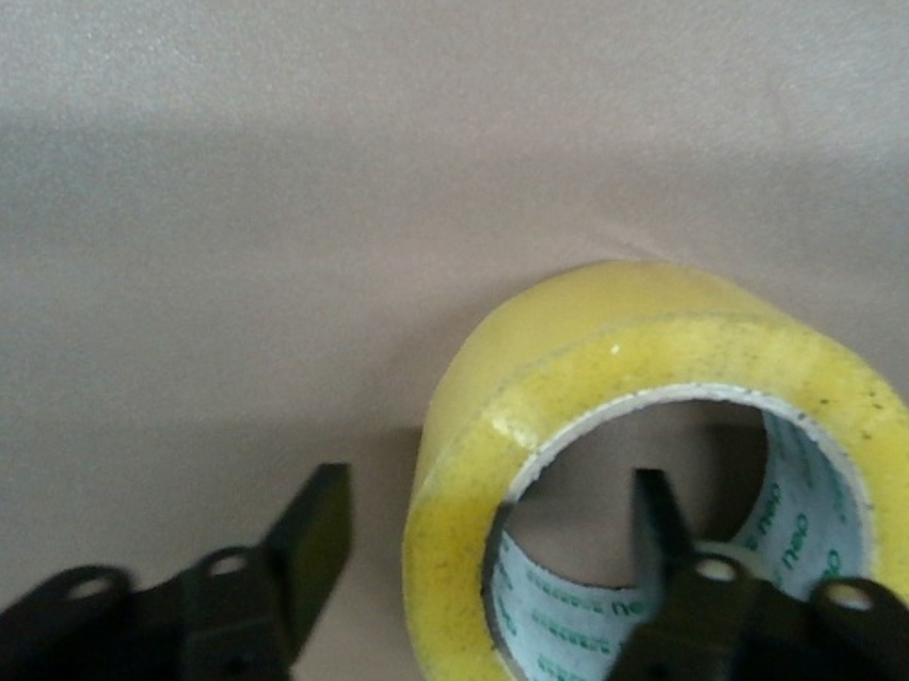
Lateral offset, tool tip to the tape?
A) right by 0.9 in B) left by 0.9 in
A
Find the gripper-frame vertical offset from the pointing axis to the tape.
A) up by 2.0 in B) down by 2.0 in
A
